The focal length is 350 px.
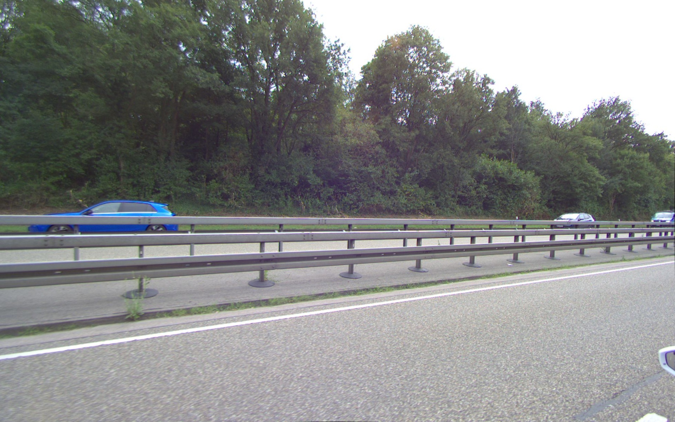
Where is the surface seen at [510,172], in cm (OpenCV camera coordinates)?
(1907, -435, 3864)

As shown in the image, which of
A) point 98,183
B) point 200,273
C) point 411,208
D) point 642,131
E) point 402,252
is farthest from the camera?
point 642,131

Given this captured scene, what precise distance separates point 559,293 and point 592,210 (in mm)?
53619

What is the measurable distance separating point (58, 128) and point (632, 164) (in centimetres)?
6608

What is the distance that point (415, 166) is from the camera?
3596 cm

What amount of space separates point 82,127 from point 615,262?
2529cm

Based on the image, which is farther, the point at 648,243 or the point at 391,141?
the point at 391,141

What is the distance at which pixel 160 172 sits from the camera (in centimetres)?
2133

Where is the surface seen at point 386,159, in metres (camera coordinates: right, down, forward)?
(4.40, -4.92, 32.91)

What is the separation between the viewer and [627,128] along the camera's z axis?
5522 cm

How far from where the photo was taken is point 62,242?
197 inches

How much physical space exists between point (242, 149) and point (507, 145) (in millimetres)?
36313

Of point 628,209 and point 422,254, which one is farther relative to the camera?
point 628,209

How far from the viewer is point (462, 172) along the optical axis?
128 feet

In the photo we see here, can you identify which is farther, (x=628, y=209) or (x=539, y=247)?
(x=628, y=209)

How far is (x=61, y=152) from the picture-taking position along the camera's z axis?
19083 millimetres

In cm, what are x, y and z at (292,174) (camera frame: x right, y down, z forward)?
(-355, -278, 2576)

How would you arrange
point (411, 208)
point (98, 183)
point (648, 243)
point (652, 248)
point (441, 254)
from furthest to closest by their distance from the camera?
1. point (411, 208)
2. point (98, 183)
3. point (648, 243)
4. point (652, 248)
5. point (441, 254)

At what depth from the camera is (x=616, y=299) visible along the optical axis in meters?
6.24

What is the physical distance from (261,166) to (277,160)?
5.57 ft

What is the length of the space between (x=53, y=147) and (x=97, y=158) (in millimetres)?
2217

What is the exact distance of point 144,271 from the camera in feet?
17.4

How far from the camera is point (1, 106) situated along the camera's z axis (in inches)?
738
